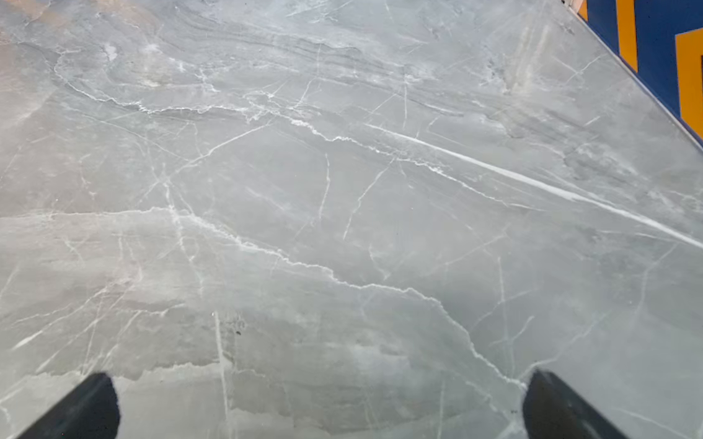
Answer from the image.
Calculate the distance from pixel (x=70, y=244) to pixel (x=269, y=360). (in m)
0.120
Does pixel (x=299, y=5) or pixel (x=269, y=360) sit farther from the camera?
pixel (x=299, y=5)
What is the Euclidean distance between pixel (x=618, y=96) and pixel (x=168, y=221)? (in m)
0.296
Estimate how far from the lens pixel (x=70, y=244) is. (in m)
0.208
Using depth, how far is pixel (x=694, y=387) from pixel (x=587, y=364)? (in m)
0.039
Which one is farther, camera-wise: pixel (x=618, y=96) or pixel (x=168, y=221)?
pixel (x=618, y=96)
